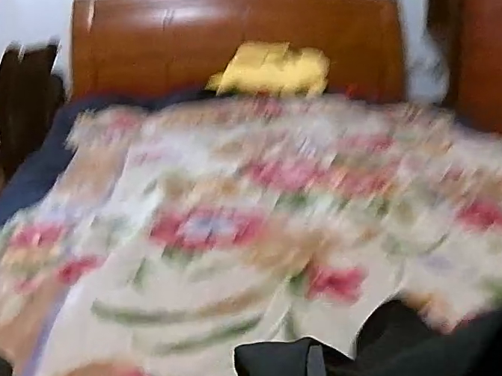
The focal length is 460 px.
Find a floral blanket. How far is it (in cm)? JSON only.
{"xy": [190, 233], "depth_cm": 69.1}
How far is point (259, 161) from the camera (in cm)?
104.8
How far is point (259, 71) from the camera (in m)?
1.538
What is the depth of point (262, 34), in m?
1.667
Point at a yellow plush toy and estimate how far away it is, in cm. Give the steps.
Pixel: (261, 68)
Edges: (226, 67), (327, 70)
Size in the image = √((327 - 226)² + (70 - 67)²) = 101 px
Actual size ≈ 36.1 cm
Depth = focal length × actual size / size in the image = 460 × 36.1 / 101 = 164.4 cm
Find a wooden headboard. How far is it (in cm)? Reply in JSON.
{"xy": [152, 40], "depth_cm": 158.0}
